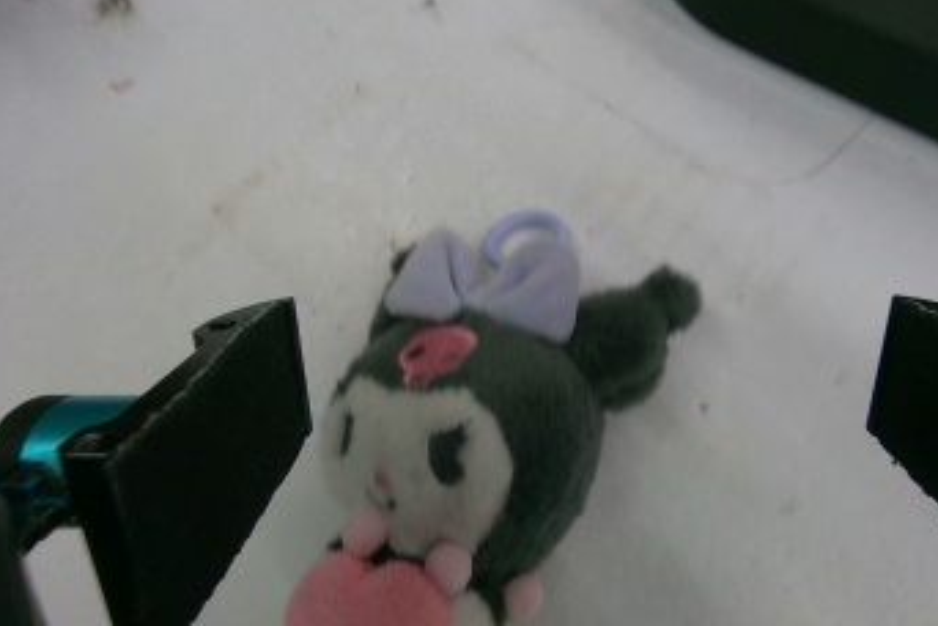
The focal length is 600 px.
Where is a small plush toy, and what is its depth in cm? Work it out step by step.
Position in the image: (489, 374)
Opposite edges: (342, 384), (586, 496)
Apparent size = √((586 - 342)² + (496 - 384)²) = 268 px
Physical size ≈ 5.9 cm
Depth = focal length · physical size / apparent size = 600 · 5.9 / 268 = 13.2 cm
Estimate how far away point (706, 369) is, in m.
0.169
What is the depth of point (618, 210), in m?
0.193
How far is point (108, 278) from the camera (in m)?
0.214
